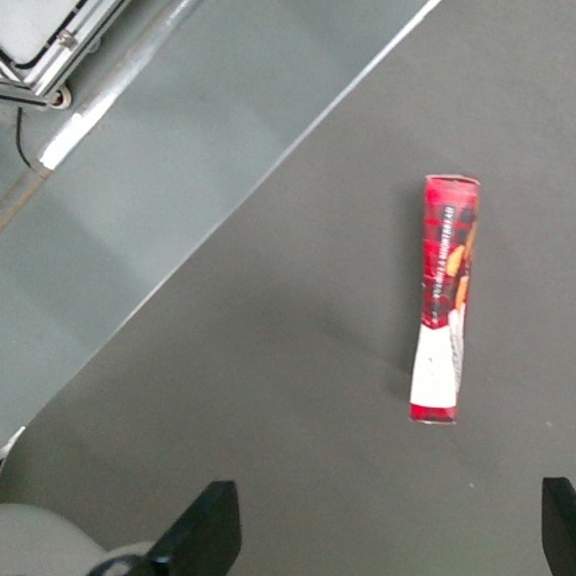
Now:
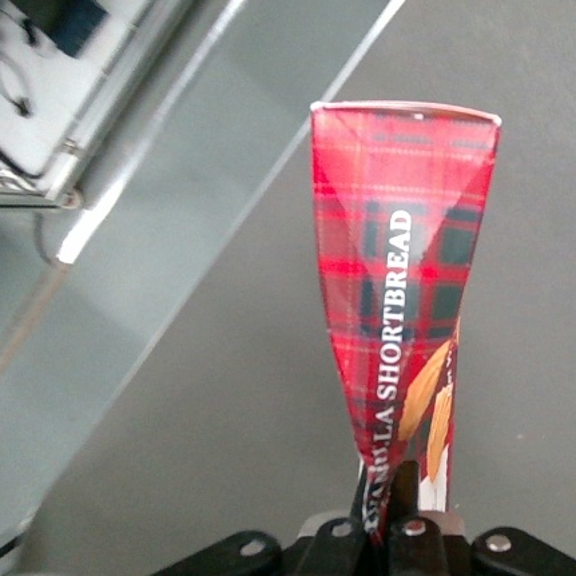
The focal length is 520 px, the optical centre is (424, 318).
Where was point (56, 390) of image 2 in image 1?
[27, 304]
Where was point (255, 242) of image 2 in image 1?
[298, 181]
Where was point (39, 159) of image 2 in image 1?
[29, 48]
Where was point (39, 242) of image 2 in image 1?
[19, 140]
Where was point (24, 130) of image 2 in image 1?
[16, 11]
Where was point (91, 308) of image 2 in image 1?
[73, 221]
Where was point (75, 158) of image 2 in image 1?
[70, 52]
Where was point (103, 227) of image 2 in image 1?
[94, 135]
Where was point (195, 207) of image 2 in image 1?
[199, 128]
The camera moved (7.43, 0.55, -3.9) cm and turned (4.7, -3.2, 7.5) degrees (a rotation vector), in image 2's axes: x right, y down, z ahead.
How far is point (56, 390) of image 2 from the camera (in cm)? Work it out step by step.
Same point in image 1: (27, 304)
Lens distortion: small
Corrected for the turn = (27, 304) rotated by (-4.7, 3.2, -7.5) degrees = (73, 395)
Parallax in x = 73 - 56 = 17 px
Pixels from centre = 73 - 424 = -351 px
Depth = (focal length * move right - pixels from centre * move ahead) / parallax = (520 * 7.43 - (-351) * (-3.9)) / 17 = (3863.6 - 1368.9) / 17 = 2494.7 / 17 = 146.7 cm
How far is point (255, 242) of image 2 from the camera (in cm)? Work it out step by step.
Same point in image 1: (298, 181)
Lens distortion: small
Corrected for the turn = (298, 181) rotated by (-4.7, 3.2, -7.5) degrees = (317, 242)
Parallax in x = 317 - 255 = 62 px
Pixels from centre = 317 - 424 = -107 px
Depth = (focal length * move right - pixels from centre * move ahead) / parallax = (520 * 7.43 - (-107) * (-3.9)) / 62 = (3863.6 - 417.3) / 62 = 3446.3 / 62 = 55.6 cm
